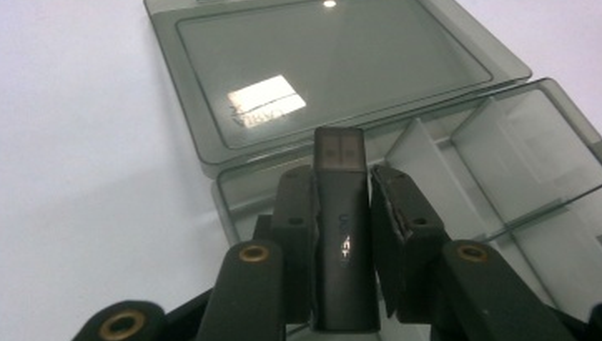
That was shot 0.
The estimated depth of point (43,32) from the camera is 206 millimetres.
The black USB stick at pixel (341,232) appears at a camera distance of 94 millimetres.
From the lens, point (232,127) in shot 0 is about 200 millimetres away.
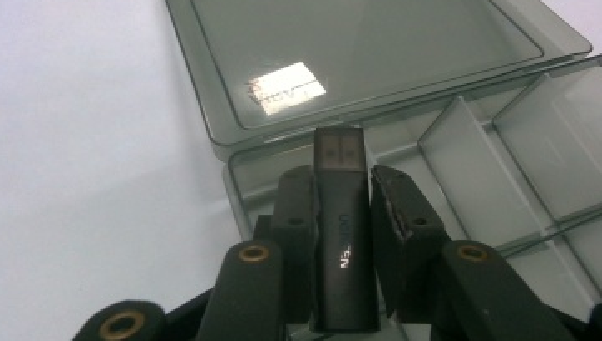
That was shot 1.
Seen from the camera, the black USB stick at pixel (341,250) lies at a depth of 93 millimetres.
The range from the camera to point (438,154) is 170 millimetres.
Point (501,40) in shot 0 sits 273 millimetres from the camera.
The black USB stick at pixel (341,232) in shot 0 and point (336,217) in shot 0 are 5 millimetres apart.
